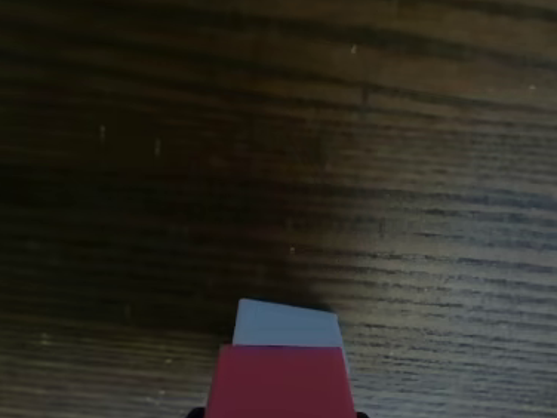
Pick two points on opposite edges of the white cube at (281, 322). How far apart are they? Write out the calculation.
True span ~ 2.6 cm
Opposite edges: (236, 321), (338, 325)
Span in pixels = sqrt((338 - 236)**2 + (325 - 321)**2) = 102 px
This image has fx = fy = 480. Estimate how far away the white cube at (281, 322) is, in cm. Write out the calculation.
Depth = focal length * true span / span in pixels = 480 * 2.6 / 102 = 12.2 cm
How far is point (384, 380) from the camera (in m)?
0.133
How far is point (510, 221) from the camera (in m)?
0.119
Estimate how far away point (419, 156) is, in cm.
11.4
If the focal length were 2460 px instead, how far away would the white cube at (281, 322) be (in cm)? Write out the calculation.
Depth = focal length * true span / span in pixels = 2460 * 2.6 / 102 = 62.7 cm
